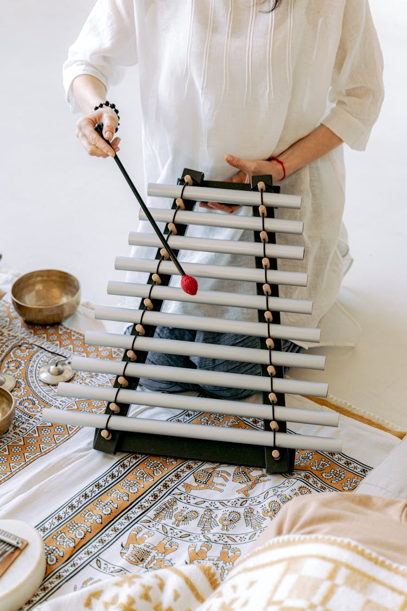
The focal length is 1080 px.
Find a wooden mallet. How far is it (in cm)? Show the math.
Position in the image: (185, 279)
Endpoints: (97, 125), (195, 294)
Span in pixels = sqrt((195 - 97)**2 + (294 - 125)**2) = 195 px
Actual span ~ 32.6 cm
Distance from the camera = focal length * actual span / span in pixels = 1080 * 32.6 / 195 = 180.6 cm
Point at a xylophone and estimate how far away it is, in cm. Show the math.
Position in the image: (265, 327)
Endpoints: (187, 457), (234, 183)
Span in pixels = sqrt((234 - 187)**2 + (457 - 183)**2) = 278 px
Actual span ~ 48.1 cm
Distance from the camera = focal length * actual span / span in pixels = 1080 * 48.1 / 278 = 186.9 cm
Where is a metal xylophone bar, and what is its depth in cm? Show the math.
Position in the image: (192, 432)
Endpoints: (46, 415), (339, 446)
Span in pixels = sqrt((339 - 46)**2 + (446 - 415)**2) = 295 px
Actual span ~ 50.2 cm
Distance from the camera = focal length * actual span / span in pixels = 1080 * 50.2 / 295 = 183.8 cm
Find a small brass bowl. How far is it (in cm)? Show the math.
Position in the image: (45, 296)
Endpoints: (12, 300), (80, 293)
Span in pixels = sqrt((80 - 12)**2 + (300 - 293)**2) = 68 px
Actual span ~ 14.6 cm
Distance from the camera = focal length * actual span / span in pixels = 1080 * 14.6 / 68 = 231.9 cm
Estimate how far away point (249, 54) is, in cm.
191.2
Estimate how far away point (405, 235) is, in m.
2.72
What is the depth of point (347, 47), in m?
1.98
